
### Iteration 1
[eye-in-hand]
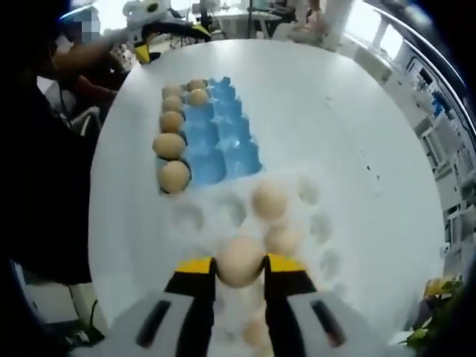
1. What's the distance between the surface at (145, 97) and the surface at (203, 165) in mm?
286
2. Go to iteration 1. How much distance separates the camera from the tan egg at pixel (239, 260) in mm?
97
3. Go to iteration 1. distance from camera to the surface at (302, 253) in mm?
158

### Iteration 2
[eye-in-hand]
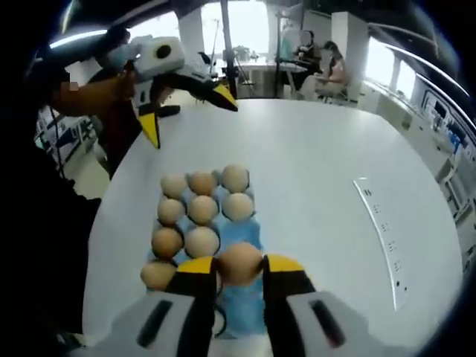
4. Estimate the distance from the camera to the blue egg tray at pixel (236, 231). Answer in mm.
188
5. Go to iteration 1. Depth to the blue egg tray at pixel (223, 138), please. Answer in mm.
214
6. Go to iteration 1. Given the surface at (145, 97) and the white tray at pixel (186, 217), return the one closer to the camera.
white tray at pixel (186, 217)
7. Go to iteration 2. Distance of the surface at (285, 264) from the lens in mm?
88
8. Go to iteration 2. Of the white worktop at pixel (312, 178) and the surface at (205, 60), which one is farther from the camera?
surface at (205, 60)
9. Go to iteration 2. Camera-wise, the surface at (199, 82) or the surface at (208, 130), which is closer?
surface at (199, 82)
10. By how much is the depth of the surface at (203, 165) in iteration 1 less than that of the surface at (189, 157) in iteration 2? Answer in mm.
128
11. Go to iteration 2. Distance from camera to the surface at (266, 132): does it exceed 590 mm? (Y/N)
N
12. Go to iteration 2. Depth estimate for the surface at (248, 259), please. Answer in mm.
101
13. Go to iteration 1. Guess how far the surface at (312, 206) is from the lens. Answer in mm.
184
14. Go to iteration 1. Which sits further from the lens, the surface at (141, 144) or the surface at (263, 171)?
surface at (141, 144)
